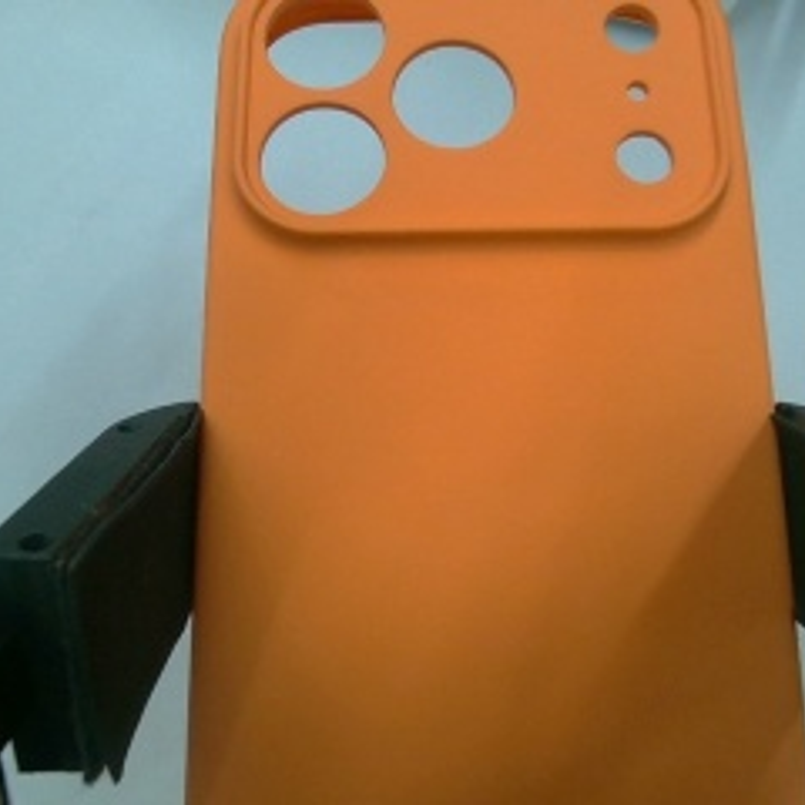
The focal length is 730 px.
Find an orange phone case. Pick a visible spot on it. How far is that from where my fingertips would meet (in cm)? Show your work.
Where the fingertips would meet: pixel (468, 451), depth ≈ 11.4 cm
Orange phone case: pixel (498, 632), depth ≈ 8.0 cm
Forward = object depth − fingertip depth = 8.0 − 11.4 = -3.4 cm
Right of the fingertips ≈ 0.1 cm
Down from the fingertips ≈ 1.8 cm
Distance = √(forward² + right² + down²) = √((-3.4)² + 0.1² + 1.8²) = 3.8 cm
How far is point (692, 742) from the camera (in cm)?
7.8
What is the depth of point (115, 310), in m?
0.203
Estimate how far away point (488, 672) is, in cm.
8.0
